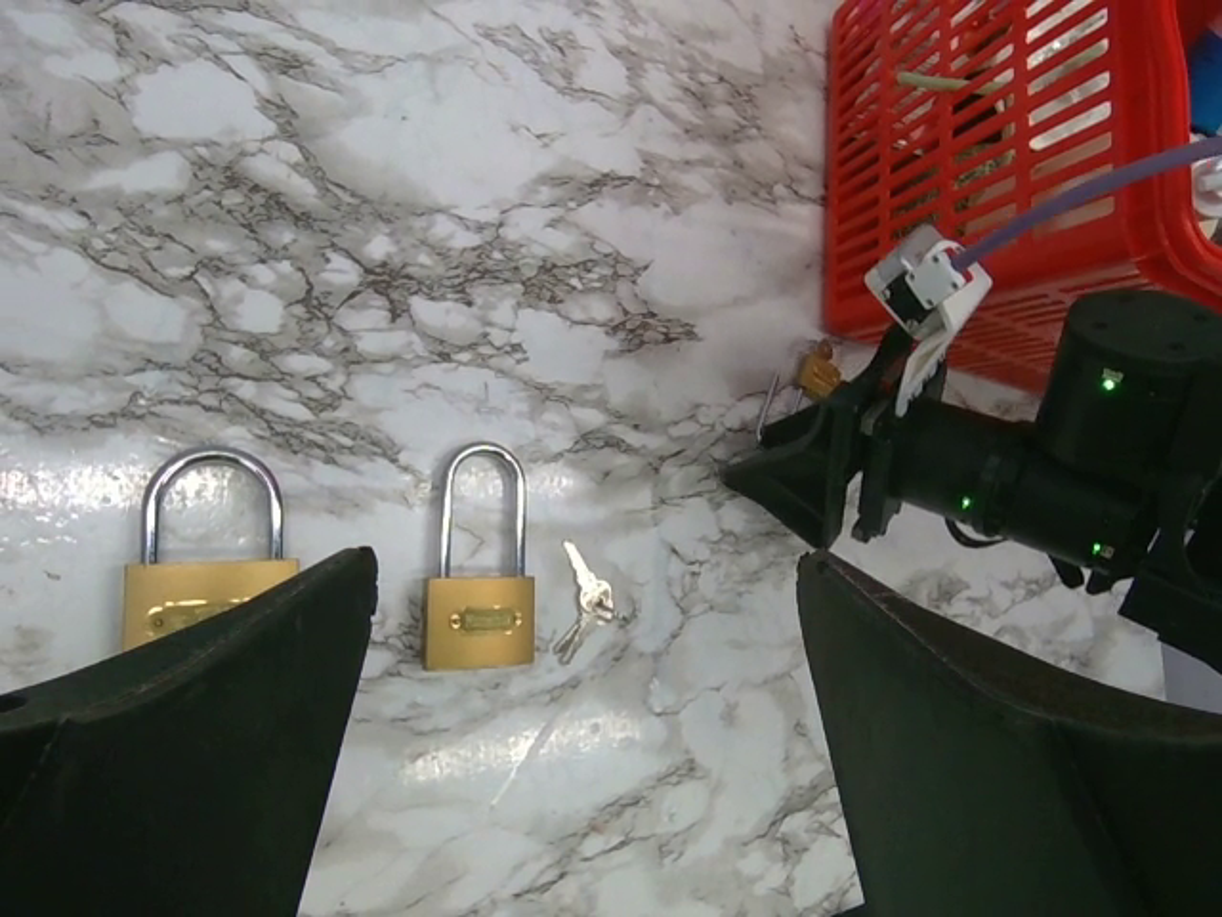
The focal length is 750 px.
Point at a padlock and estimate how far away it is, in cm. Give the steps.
Pixel: (478, 616)
Edges: (479, 444), (479, 667)
Size in pixels = 667 − 444 = 223 px
True size ≈ 11.3 cm
Distance = focal length × true size ÷ size in pixels = 750 × 11.3 ÷ 223 = 38.0 cm
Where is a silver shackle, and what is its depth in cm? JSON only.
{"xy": [210, 453], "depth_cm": 32.9}
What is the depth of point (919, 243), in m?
0.340
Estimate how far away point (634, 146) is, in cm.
46.5
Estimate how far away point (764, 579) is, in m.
0.485
